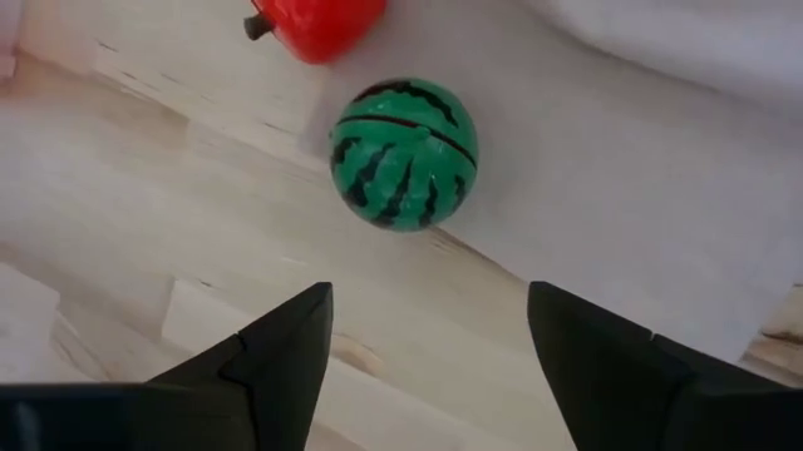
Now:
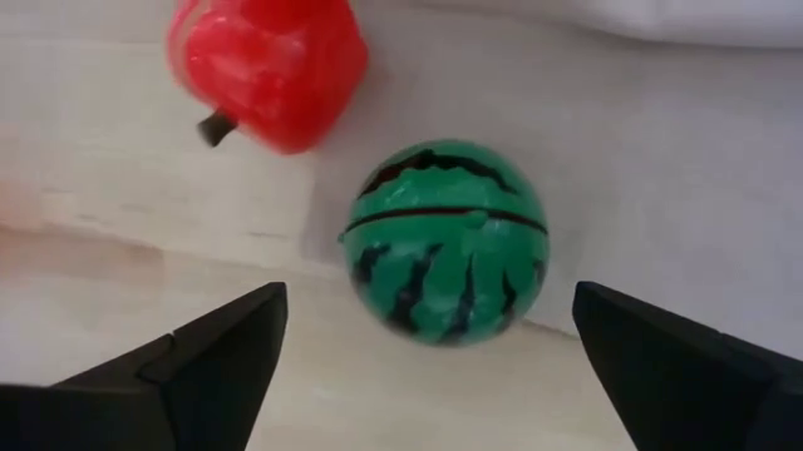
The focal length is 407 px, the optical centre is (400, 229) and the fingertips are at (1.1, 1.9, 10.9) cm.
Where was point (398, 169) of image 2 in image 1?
[382, 88]
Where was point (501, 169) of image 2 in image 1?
[452, 107]
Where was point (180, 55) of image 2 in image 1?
out of view
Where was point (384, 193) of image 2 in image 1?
[369, 104]
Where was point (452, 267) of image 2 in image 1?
[397, 163]
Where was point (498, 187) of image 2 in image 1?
[444, 117]
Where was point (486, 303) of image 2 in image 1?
[415, 195]
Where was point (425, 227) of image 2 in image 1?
[388, 131]
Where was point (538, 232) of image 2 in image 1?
[465, 157]
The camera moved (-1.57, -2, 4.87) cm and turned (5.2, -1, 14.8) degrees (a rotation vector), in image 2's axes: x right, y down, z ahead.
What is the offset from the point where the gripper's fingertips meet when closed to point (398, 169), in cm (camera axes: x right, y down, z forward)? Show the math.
Match in image 1: (382, 88)
Lens distortion: small
Without the rotation = (382, 88) rotated by (-5.2, 1, -14.8) degrees = (360, 136)
Shift in x = 360 - 398 = -38 px
Pixels from centre = 360 - 400 = -40 px
Depth = (focal length * move right - pixels from centre * move ahead) / shift = (407 * (-1.57) - (-40) * 4.87) / (-38) = (-638.99 - (-194.8)) / (-38) = -444.19 / (-38) = 11.7 cm
Right of the camera = (x - centre x) * depth / focal length = (398 - 400) * 11.7 / 407 = -0.1 cm
Down from the camera = (y - centre y) * depth / focal length = (169 - 229) * 11.7 / 407 = -1.7 cm
Offset = (right, down, depth) - fingertips = (-0.1, -1.7, 11.7) - (1.1, 1.9, 10.9) = (-1.2, -3.6, 0.8) cm
Between the fingers? no
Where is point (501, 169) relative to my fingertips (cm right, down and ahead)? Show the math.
Match in image 1: (452, 107)
Lens distortion: small
Without the rotation = (452, 107) rotated by (-5.2, 1, -14.8) degrees = (430, 136)
Shift in x = 430 - 501 = -71 px
Pixels from centre = 430 - 400 = 30 px
Depth = (focal length * move right - pixels from centre * move ahead) / shift = (407 * (-1.57) - 30 * 4.87) / (-71) = (-638.99 - 146.1) / (-71) = -785.09 / (-71) = 11.1 cm
Right of the camera = (x - centre x) * depth / focal length = (501 - 400) * 11.1 / 407 = 2.8 cm
Down from the camera = (y - centre y) * depth / focal length = (169 - 229) * 11.1 / 407 = -1.6 cm
Offset = (right, down, depth) - fingertips = (2.8, -1.6, 11.1) - (1.1, 1.9, 10.9) = (1.7, -3.5, 0.2) cm
Between the fingers? no
